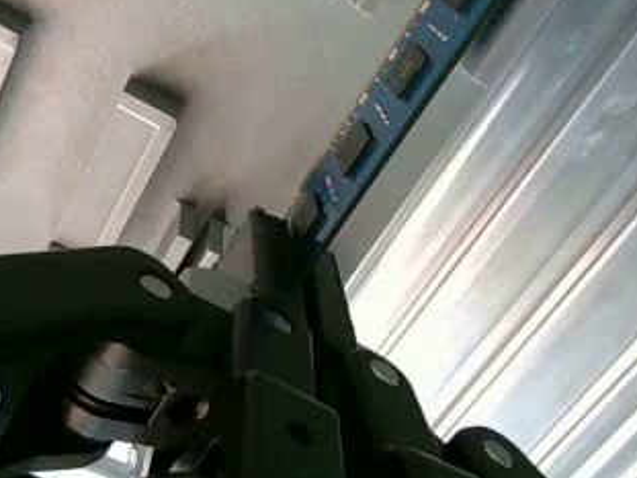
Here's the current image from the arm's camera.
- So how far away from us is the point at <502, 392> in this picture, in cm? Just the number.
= 29.7
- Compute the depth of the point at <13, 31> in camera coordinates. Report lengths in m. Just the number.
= 0.212
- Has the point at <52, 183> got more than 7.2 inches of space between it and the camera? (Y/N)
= Y.
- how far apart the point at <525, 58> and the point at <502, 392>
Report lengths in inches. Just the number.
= 4.6
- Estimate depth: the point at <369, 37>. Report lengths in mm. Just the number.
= 235
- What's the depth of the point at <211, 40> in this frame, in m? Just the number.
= 0.230
